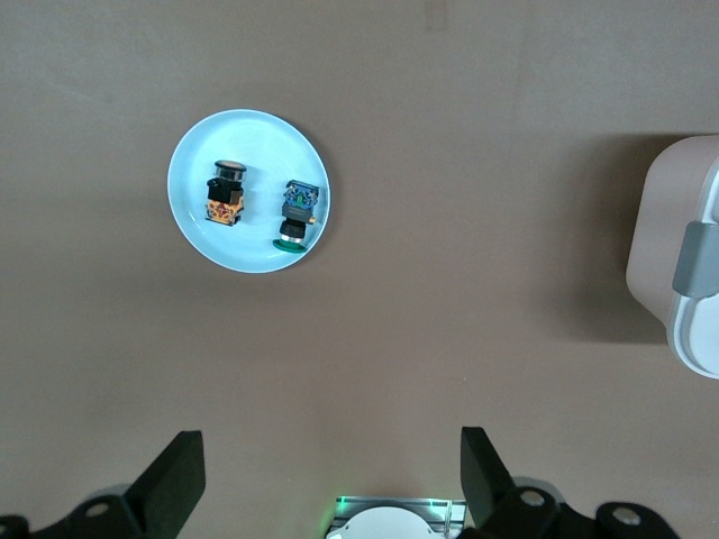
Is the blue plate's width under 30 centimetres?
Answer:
Yes
